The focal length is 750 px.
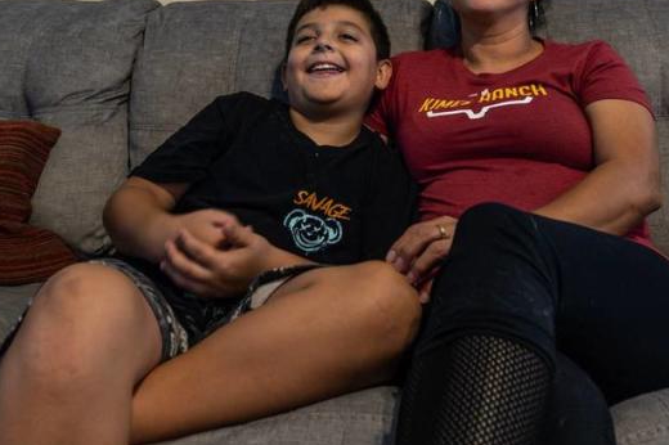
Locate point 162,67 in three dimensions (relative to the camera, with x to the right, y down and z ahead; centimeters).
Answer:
(-35, -32, 157)

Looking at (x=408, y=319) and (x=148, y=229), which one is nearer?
(x=408, y=319)

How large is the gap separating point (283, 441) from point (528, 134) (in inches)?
24.9

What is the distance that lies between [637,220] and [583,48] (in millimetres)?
352

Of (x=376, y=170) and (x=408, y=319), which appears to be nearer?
(x=408, y=319)

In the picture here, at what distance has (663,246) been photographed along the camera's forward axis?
4.40 ft

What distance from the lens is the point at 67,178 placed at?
4.96 ft

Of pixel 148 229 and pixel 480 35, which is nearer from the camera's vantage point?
pixel 148 229

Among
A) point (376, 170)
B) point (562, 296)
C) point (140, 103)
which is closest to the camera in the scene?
point (562, 296)

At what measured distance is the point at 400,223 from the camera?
118 centimetres

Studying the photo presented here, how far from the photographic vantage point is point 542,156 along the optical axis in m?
1.18

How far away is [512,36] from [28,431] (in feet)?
3.23

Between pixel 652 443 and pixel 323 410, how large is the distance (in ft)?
1.13

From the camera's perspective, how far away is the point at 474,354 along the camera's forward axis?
0.69 meters

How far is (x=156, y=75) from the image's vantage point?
5.14 ft

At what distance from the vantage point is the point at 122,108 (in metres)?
1.62

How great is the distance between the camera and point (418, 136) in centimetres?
125

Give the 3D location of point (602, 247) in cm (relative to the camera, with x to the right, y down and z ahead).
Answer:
(31, 3, 86)

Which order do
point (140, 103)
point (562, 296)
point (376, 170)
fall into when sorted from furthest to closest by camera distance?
point (140, 103) > point (376, 170) > point (562, 296)

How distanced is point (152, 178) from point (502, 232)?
0.59 m

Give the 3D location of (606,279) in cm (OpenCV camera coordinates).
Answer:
(31, 6, 83)

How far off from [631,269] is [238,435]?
1.58 ft

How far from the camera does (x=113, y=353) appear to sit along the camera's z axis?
824 millimetres
